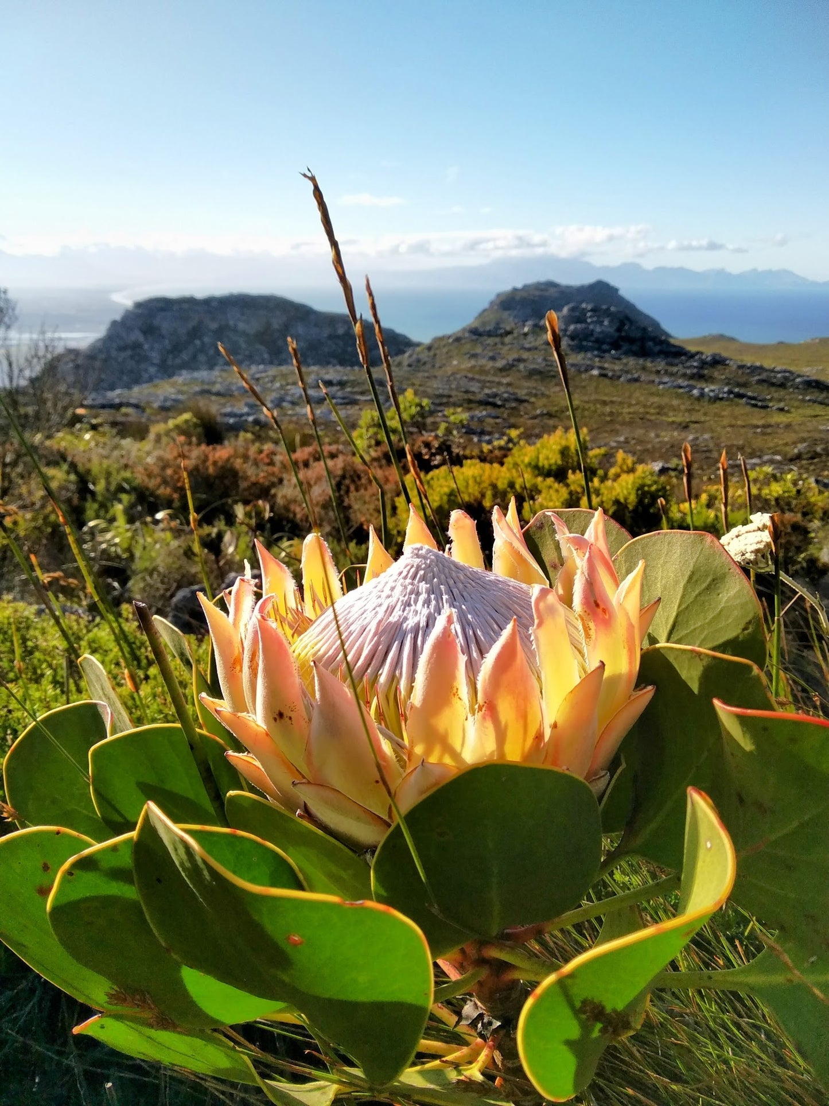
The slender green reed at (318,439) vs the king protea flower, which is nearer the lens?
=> Between the slender green reed at (318,439) and the king protea flower, the one that comes first in depth is the king protea flower.
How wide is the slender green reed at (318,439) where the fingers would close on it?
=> In reality, the slender green reed at (318,439) is 3 mm wide.
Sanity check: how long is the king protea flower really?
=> The true length of the king protea flower, not its pixel size, is 172 mm.
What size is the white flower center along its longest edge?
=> The real-world length of the white flower center comes to approximately 105 mm.
